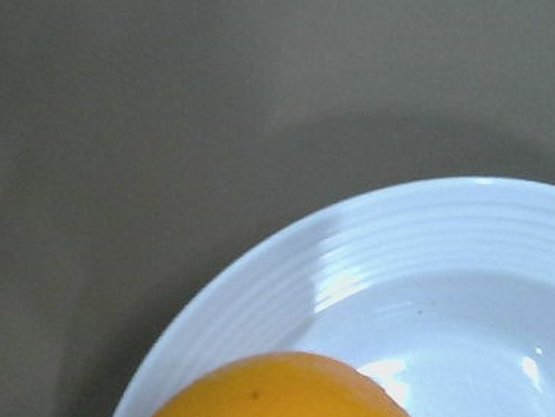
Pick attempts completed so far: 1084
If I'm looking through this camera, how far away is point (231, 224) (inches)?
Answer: 8.3 inches.
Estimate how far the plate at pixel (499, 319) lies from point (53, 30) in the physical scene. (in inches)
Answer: 6.3 inches.
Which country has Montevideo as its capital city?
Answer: Uruguay
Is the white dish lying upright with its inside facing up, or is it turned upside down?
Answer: It is upright, with its inside facing up.
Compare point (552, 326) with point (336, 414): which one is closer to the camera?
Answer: Point (336, 414).
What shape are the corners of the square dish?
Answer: It has no corners; its rim is round.
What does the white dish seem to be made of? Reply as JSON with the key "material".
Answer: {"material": "glazed ceramic"}
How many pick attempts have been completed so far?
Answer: So far, 1084 pick attempts have been completed.
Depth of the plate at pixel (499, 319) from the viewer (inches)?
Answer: 8.6 inches.
